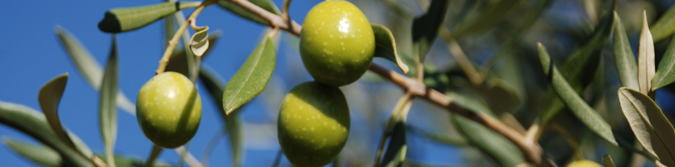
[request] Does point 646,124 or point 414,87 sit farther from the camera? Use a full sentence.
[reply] Between point 646,124 and point 414,87, the object deeper in the scene is point 414,87.
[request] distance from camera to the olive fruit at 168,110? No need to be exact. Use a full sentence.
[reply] In this image, the depth of the olive fruit at 168,110 is roughly 20 cm.
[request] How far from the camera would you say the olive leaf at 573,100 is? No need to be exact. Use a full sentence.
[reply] From the lens, the olive leaf at 573,100 is about 20 cm away.
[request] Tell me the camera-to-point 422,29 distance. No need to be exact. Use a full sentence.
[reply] In this image, the depth of point 422,29 is roughly 25 cm.
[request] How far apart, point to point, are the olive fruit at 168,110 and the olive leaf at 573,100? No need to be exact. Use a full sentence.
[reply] The olive leaf at 573,100 lies at a distance from the olive fruit at 168,110 of about 12 cm.
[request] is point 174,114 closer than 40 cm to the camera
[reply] Yes
